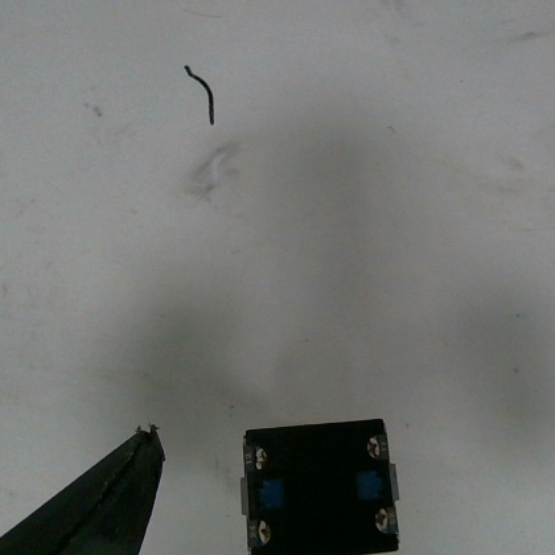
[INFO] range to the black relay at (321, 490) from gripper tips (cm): 2.3
